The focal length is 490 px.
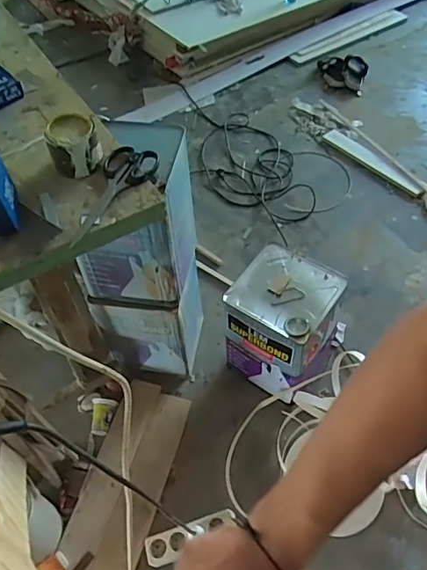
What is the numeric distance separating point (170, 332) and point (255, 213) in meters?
0.758

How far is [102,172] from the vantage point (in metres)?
0.713

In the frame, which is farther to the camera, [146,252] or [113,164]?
[146,252]

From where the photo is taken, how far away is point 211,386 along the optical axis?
1.458 m

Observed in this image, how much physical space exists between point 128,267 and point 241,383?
54.1cm

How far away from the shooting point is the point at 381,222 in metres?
1.782

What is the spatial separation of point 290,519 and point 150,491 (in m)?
0.944

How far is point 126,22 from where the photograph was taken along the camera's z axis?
98.32 inches

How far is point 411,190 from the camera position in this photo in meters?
1.849

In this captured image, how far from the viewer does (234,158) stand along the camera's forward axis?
79.15 inches

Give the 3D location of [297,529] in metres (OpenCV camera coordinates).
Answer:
(0.065, 0.189, 0.385)

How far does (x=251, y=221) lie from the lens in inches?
71.55

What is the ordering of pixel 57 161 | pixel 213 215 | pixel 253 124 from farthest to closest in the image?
pixel 253 124 > pixel 213 215 > pixel 57 161

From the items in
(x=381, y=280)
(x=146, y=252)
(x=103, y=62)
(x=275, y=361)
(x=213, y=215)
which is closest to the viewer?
(x=146, y=252)

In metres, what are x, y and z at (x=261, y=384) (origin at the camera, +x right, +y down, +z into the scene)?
(0.133, 0.276, 1.369)

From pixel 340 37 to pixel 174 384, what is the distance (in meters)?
2.050

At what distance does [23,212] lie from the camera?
67.3 cm

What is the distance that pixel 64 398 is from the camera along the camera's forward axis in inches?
52.30

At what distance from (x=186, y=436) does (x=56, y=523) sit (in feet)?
1.250

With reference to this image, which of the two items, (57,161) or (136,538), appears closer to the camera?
(57,161)

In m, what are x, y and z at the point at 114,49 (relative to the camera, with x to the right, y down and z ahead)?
(-0.521, -1.239, 2.579)

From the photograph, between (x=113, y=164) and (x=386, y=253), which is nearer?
(x=113, y=164)

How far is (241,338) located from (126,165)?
665 millimetres
